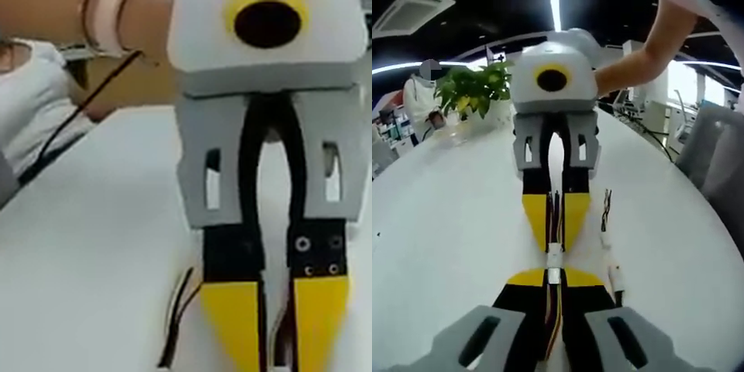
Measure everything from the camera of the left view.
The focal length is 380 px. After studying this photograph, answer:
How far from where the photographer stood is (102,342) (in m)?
0.178

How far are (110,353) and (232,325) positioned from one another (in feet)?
0.248

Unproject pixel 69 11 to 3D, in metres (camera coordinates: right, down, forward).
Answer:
(-0.091, -0.131, 0.255)

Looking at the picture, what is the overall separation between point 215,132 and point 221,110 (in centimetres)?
1.0

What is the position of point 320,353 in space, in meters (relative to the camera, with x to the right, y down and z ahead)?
(0.046, 0.058, 0.117)

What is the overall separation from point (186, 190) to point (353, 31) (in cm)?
8.8

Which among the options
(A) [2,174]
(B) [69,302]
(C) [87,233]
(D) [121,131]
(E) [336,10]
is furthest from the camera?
(D) [121,131]

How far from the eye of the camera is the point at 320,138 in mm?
145

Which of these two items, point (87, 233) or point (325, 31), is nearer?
point (325, 31)

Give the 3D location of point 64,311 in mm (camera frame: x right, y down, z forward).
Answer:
(-72, 67, 202)

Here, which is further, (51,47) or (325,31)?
(51,47)

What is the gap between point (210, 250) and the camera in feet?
0.459

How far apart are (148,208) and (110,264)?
70 mm

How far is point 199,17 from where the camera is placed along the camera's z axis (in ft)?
0.411

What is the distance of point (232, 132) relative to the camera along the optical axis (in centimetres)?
15.7

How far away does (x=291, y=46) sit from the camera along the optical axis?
0.413 feet

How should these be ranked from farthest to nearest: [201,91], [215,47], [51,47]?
[51,47] > [201,91] > [215,47]

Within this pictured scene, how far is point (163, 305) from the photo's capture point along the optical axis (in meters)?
0.198

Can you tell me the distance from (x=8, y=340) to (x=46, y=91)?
76.9 cm

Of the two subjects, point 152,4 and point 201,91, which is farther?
point 152,4

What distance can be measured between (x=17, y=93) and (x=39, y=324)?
2.338ft

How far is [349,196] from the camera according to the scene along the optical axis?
0.134m

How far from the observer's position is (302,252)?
131 millimetres
